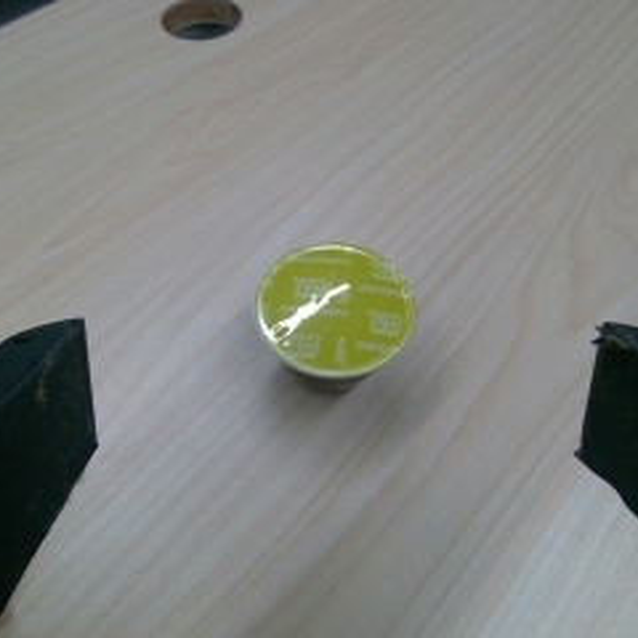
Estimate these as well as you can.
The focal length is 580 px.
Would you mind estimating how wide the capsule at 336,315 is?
5.0 centimeters.

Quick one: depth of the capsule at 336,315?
18.7 centimeters.

